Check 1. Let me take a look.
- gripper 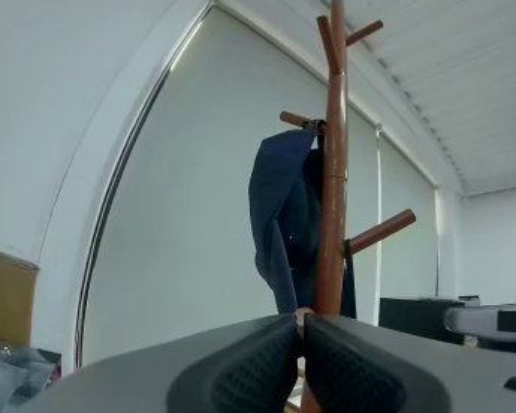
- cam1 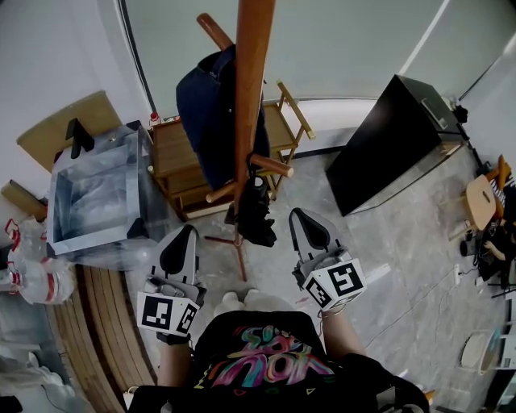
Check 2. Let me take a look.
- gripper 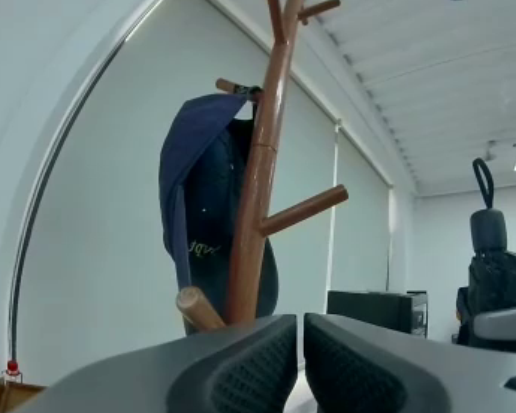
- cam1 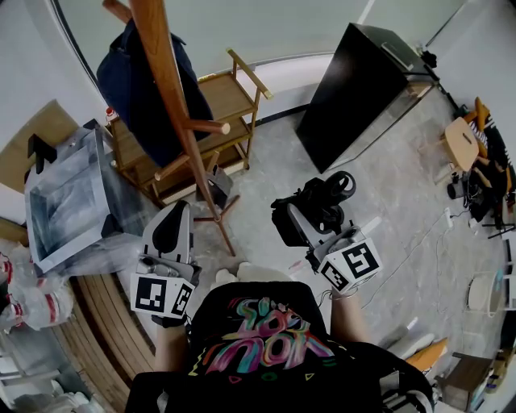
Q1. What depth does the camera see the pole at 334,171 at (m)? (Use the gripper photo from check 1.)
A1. 0.28 metres

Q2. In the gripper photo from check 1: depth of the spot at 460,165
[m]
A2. 2.86 metres

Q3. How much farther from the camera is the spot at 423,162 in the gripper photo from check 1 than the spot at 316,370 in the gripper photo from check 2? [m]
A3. 2.50 metres

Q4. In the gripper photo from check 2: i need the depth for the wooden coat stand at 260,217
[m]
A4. 0.23 metres

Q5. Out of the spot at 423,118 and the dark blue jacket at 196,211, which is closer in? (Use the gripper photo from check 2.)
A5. the dark blue jacket at 196,211

